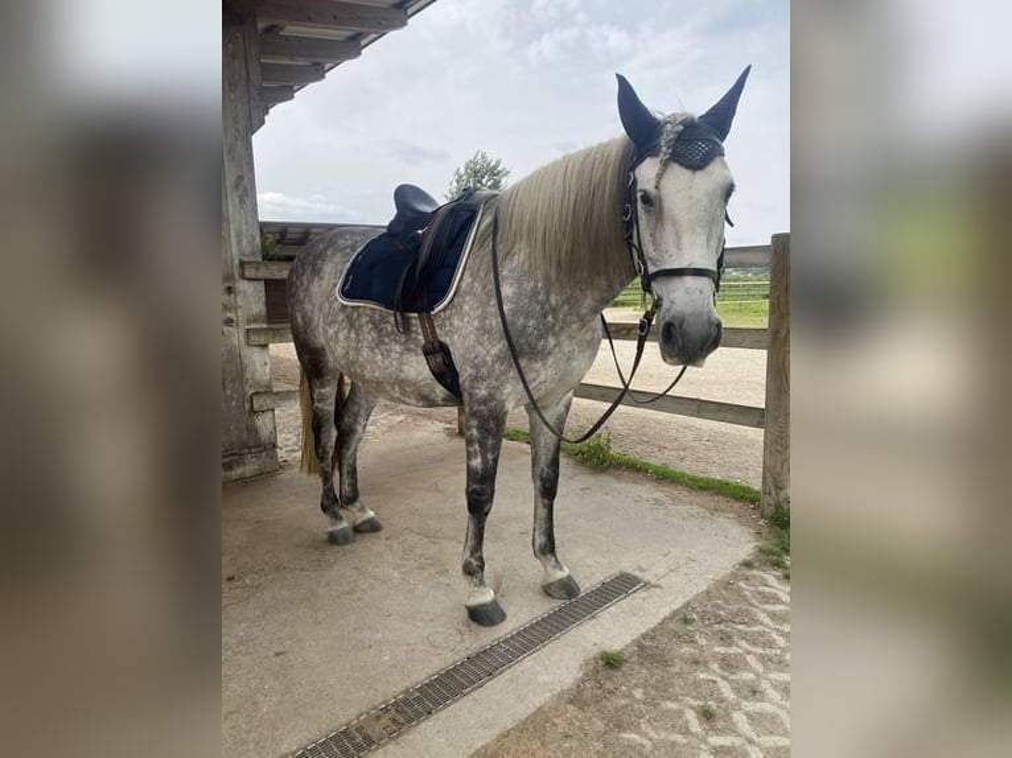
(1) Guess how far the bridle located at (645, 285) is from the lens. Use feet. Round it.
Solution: 7 feet
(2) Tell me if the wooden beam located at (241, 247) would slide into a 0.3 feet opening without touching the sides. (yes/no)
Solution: no
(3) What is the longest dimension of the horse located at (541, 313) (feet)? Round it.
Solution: 7 feet
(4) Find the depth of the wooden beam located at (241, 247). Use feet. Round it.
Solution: 12 feet
